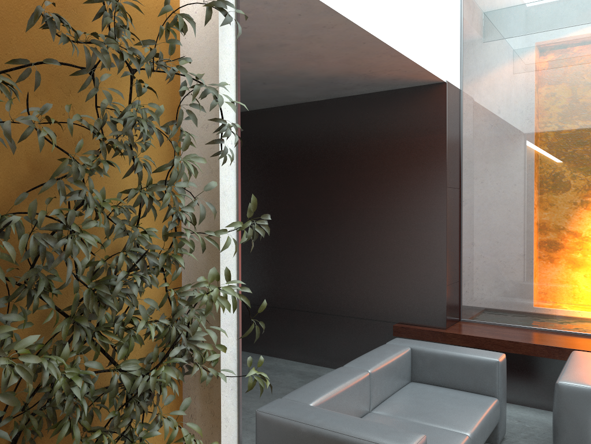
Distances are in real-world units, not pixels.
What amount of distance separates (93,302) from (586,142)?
15.0 ft

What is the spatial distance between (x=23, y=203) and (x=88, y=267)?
357 millimetres

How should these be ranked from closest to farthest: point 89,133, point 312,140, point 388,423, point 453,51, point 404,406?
1. point 89,133
2. point 388,423
3. point 404,406
4. point 453,51
5. point 312,140

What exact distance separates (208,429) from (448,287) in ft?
10.7

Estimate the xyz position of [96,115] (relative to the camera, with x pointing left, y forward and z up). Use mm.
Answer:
(811, 2081, 431)

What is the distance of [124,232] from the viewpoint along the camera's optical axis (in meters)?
1.93

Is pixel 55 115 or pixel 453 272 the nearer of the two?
pixel 55 115

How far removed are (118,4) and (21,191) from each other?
29.3 inches

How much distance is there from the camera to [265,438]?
9.11 ft

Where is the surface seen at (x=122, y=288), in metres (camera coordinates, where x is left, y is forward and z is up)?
(0.63, 1.87, -0.24)

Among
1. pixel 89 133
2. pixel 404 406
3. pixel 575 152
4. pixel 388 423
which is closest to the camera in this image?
pixel 89 133

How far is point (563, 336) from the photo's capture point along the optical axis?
15.5 feet

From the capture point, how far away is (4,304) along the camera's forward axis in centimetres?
167

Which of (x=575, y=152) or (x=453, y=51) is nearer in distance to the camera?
(x=575, y=152)

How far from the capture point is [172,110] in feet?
7.93

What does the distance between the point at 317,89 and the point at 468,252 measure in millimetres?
2304

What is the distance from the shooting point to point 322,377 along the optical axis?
3.34m

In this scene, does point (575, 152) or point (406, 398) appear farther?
point (575, 152)

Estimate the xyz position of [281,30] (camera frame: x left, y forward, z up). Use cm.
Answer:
(9, 354, 132)

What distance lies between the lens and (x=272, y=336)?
618 cm

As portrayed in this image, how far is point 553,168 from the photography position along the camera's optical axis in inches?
191

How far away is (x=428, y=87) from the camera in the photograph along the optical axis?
5.04 meters

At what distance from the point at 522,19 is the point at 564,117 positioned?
1059 mm
